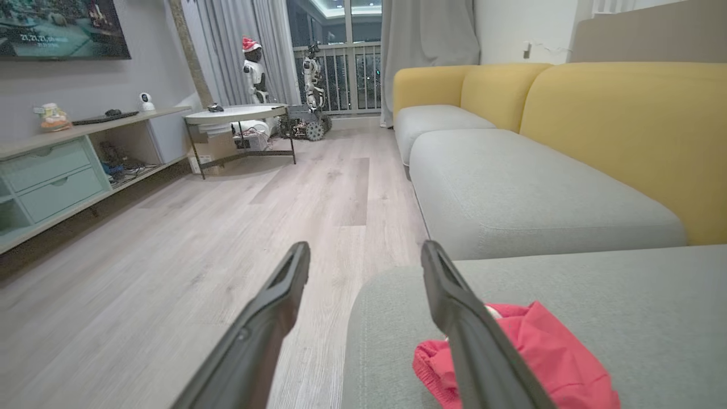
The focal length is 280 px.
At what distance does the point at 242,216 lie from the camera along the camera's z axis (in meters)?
1.547

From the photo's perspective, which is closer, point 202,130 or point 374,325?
point 374,325

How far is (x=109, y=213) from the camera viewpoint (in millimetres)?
1723

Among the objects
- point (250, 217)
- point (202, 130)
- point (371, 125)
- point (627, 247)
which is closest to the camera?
point (627, 247)

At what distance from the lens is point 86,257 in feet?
4.249

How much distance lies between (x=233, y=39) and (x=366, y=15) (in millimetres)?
1544

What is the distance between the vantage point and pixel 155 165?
6.435 ft

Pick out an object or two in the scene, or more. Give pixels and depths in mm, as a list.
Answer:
- low table (238, 116): 1996 mm
- pale green cabinet (51, 170): 1300 mm
- seat (625, 295): 419 mm

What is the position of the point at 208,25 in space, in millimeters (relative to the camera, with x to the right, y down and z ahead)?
(-1623, -1892, 2921)

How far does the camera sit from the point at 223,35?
303.2 centimetres

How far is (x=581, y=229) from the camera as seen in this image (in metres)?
0.640

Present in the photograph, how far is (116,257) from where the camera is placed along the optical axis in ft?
4.181

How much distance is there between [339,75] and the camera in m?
3.578

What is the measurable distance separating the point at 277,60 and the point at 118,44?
1.670m

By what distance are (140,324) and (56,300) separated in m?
0.461

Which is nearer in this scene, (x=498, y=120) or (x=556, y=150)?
(x=556, y=150)

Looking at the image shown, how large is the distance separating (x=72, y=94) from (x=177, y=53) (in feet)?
3.695

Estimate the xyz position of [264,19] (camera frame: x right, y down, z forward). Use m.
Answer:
(-1.101, -2.085, 3.129)
